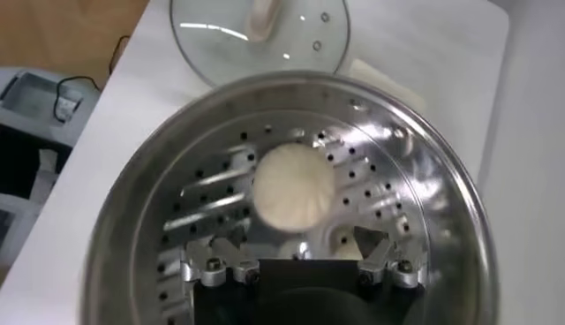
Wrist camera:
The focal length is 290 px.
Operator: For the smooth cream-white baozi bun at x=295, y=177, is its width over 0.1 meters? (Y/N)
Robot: N.
